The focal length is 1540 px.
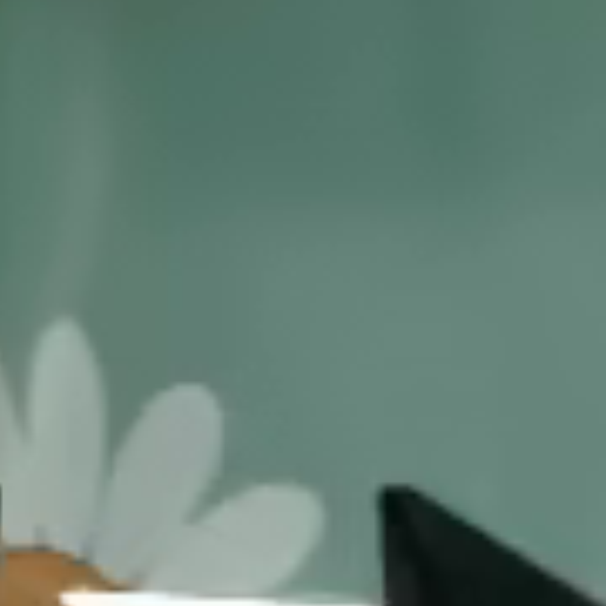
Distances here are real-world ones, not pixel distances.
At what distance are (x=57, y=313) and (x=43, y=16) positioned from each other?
4.7 cm

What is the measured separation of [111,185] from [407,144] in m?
0.05

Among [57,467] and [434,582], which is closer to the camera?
[434,582]

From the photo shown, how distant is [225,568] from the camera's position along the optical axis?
0.25m

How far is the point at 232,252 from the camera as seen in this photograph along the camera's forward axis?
0.22 meters

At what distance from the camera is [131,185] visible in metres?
0.22

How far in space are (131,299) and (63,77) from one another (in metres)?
0.04

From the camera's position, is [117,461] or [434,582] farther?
[117,461]

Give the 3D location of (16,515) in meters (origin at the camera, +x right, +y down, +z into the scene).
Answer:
(-0.049, 0.036, 0.263)

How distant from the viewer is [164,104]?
0.711 ft

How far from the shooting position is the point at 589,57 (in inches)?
7.45

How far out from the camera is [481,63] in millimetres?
196

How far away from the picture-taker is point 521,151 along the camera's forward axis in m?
0.20

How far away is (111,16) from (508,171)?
61 millimetres

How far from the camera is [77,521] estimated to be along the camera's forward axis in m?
0.26

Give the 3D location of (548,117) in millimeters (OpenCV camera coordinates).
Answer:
(30, -23, 194)

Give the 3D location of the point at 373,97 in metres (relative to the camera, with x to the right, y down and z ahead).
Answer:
(0.009, -0.027, 0.203)

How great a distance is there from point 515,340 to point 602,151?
0.095 feet

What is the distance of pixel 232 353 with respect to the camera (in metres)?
0.23

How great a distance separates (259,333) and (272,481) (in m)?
0.03
